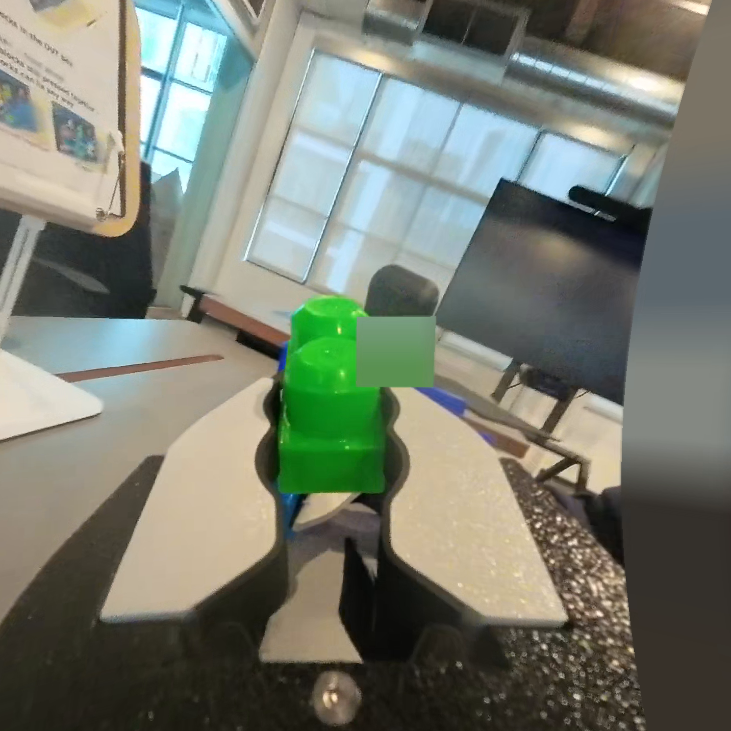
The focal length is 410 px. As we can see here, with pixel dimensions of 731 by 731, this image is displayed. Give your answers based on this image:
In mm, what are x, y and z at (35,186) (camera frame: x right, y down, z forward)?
(-263, -138, 323)

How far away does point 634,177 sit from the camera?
3.886 meters

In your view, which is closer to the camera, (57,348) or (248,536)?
(248,536)

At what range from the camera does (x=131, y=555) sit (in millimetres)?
64

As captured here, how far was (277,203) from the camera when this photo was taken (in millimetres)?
4432

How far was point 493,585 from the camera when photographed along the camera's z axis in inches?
2.55

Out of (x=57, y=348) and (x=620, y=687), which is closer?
(x=620, y=687)

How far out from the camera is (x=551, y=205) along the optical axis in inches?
108.01

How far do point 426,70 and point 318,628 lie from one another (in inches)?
186.91

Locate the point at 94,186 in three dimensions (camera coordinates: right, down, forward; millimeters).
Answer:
(-258, -165, 389)

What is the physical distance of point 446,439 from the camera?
0.329 feet

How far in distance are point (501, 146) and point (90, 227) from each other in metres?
4.400

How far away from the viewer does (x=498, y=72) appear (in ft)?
10.856

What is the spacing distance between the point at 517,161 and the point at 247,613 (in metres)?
4.652

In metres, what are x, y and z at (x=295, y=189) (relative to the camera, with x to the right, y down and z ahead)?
(-0.755, -1.744, 4.398)

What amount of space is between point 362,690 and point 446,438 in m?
0.061

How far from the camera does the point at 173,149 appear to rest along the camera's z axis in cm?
442.7

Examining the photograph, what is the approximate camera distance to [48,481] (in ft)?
0.829

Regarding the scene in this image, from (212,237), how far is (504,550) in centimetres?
468.8

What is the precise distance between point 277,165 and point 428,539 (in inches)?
189.92
